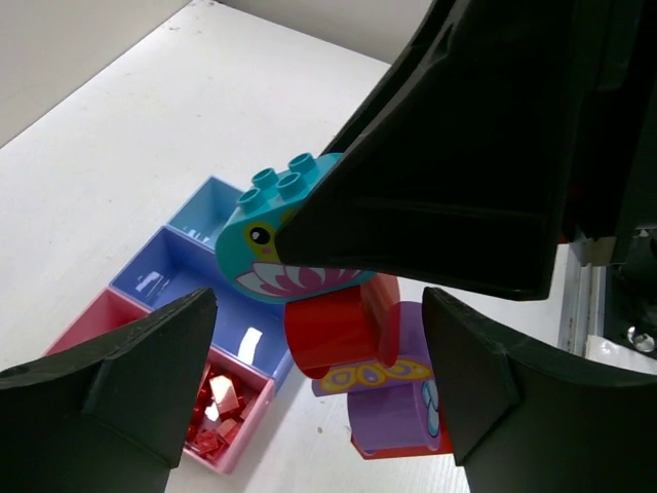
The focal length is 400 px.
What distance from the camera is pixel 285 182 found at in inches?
5.31

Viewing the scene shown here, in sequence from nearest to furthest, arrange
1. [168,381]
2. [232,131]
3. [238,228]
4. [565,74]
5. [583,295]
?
1. [565,74]
2. [168,381]
3. [238,228]
4. [583,295]
5. [232,131]

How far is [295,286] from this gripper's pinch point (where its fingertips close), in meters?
0.009

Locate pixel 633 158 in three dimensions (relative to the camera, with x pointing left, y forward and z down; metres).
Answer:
(-0.061, 0.080, -0.019)

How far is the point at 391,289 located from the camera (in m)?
0.173

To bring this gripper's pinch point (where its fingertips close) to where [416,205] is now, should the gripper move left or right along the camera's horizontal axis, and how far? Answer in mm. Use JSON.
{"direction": "right", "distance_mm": 28}

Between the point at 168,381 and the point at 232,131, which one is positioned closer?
the point at 168,381

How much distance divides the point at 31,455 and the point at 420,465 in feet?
1.198

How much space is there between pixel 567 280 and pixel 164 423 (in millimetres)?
506

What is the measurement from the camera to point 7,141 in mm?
490

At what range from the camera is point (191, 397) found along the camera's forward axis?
0.421 feet

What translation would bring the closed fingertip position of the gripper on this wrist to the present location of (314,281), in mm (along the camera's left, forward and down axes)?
(0, -6, -6)

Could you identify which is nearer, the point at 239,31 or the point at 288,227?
the point at 288,227

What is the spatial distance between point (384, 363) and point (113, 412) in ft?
0.313

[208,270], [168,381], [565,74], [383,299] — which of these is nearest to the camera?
[565,74]

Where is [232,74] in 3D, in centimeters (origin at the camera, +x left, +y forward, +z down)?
(15.2, 61.1, -27.2)

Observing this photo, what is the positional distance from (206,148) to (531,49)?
19.88 inches

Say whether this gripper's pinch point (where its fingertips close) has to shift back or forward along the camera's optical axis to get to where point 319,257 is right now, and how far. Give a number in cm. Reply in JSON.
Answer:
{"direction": "back", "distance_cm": 2.2}

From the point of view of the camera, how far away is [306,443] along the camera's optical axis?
0.361 metres

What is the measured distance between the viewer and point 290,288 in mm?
148

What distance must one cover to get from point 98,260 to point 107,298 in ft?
0.354

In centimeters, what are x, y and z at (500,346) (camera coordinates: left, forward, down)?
(-3.7, 8.7, 2.1)

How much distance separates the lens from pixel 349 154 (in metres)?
0.106

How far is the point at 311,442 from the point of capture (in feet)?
1.188

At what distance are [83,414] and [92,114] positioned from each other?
577 mm

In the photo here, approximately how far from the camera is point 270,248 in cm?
13.7

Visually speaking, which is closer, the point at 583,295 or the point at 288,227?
the point at 288,227
